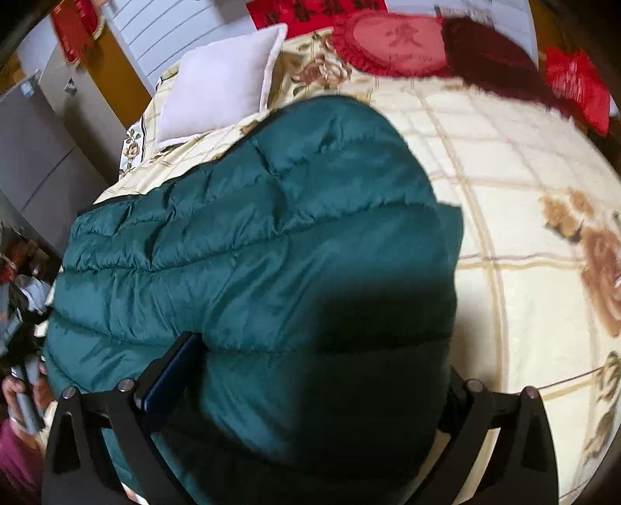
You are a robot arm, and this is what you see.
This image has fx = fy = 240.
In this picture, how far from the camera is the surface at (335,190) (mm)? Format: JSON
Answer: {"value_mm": 97}
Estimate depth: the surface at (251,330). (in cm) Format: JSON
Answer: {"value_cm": 9.1}
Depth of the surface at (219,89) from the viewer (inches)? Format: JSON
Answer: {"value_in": 19.1}
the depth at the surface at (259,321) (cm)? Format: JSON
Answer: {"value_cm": 9.1}
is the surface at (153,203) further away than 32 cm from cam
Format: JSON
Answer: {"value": false}
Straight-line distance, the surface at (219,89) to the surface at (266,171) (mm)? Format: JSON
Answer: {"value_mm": 590}
